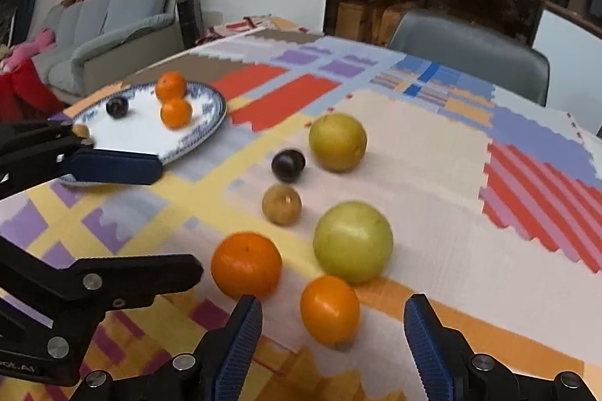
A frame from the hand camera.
In a left-right mirrored copy of this photo, which side shows the blue-rimmed white plate @ (209, 124), left or right?

right

Ranking the objects by how close they appear to the image's bottom edge, closest first, does the green apple rank above the dark plum?

yes

If y coordinates were measured upward from the bottom edge of the photo, which of the yellow pear or the green apple would have the larger y?

the yellow pear

Nudging the blue-rimmed white plate @ (209, 124) so it sits further from the image's vertical centre line means moving it which way, left or right?

left

